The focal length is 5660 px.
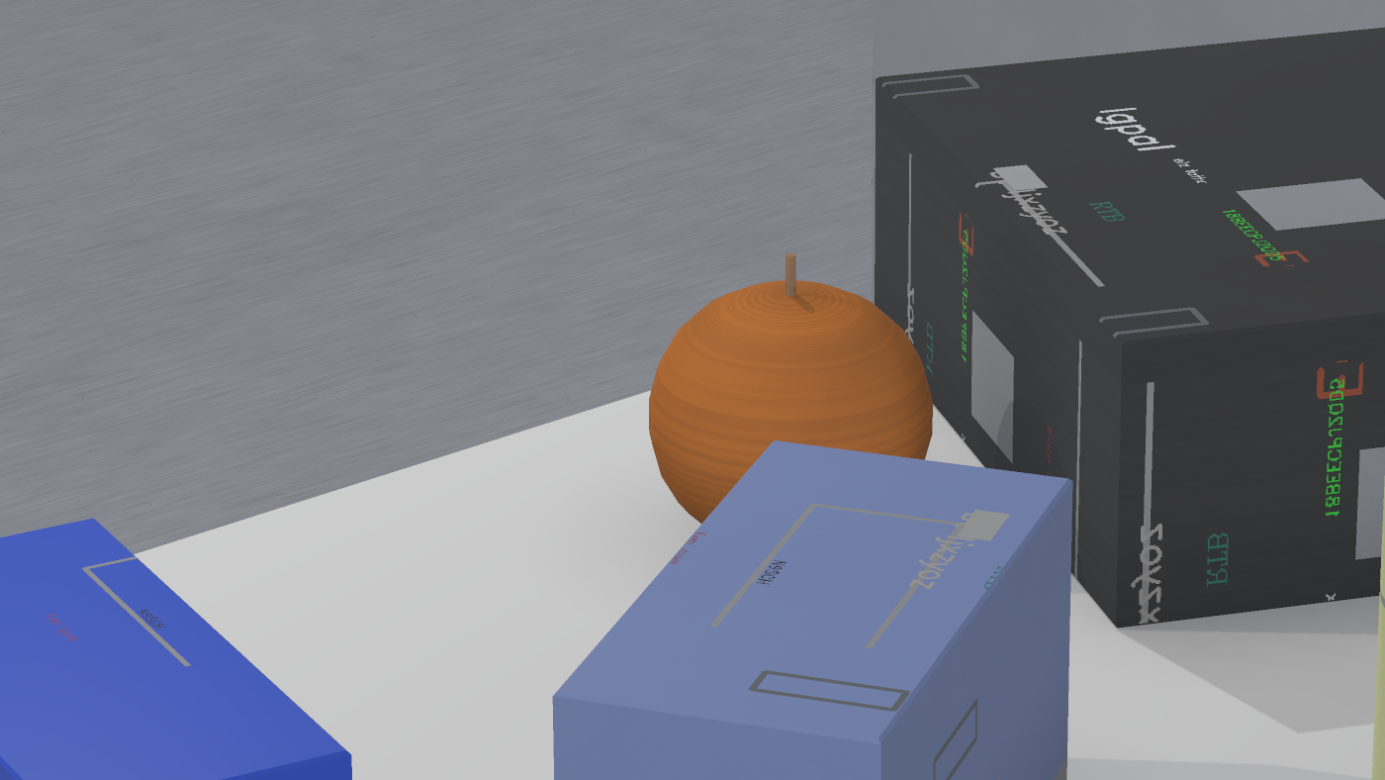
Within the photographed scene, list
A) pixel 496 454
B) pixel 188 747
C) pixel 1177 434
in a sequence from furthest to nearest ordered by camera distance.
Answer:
pixel 496 454 → pixel 1177 434 → pixel 188 747

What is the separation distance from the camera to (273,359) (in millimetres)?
3676

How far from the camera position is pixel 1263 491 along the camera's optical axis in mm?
1325

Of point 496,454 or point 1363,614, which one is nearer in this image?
point 1363,614

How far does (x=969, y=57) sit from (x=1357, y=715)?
1.148 m

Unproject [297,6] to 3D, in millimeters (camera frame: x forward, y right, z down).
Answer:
(4344, -303, -294)

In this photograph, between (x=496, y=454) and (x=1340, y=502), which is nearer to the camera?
(x=1340, y=502)

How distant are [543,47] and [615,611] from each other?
115.30 inches

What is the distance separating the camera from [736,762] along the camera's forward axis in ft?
3.658

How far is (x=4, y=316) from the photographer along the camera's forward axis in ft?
12.306

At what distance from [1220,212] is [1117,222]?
26 mm

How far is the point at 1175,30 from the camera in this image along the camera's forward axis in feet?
7.561

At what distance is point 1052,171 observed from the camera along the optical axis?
1.406 meters

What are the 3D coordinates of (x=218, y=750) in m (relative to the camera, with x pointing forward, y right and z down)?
(1.102, -0.092, 0.070)

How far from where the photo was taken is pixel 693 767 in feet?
3.670

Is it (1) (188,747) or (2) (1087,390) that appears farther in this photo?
(2) (1087,390)

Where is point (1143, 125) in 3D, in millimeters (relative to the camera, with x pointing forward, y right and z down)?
(1437, 114, -67)

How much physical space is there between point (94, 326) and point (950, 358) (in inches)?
92.27

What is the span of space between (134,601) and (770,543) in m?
0.134

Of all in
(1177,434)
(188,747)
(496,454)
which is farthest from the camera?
(496,454)

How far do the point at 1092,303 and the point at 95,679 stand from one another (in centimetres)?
29.7

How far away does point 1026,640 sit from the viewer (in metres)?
1.200

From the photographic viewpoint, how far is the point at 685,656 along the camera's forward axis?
1138 millimetres
